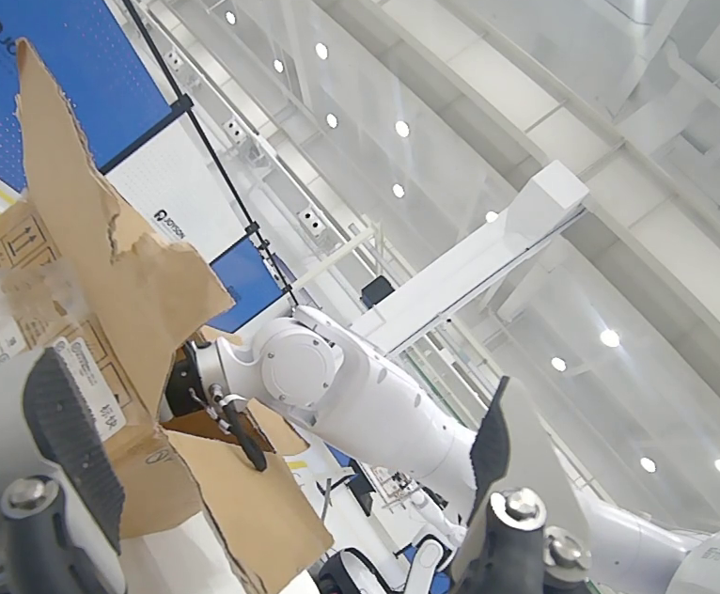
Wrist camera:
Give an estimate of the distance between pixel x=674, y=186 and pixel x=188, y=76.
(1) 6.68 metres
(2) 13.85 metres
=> (1) 6.68 metres
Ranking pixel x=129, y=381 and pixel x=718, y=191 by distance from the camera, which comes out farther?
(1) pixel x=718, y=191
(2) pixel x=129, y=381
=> (1) pixel x=718, y=191
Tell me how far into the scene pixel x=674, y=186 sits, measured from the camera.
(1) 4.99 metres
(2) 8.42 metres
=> (1) 4.99 metres
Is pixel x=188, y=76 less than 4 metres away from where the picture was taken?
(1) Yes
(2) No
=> (2) No
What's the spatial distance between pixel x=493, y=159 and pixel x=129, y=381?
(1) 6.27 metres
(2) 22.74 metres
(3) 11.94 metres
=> (1) 6.27 metres
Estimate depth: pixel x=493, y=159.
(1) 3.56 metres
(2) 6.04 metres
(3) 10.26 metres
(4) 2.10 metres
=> (2) 6.04 metres
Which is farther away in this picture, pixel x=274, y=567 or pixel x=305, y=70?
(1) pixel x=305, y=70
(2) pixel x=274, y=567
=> (1) pixel x=305, y=70
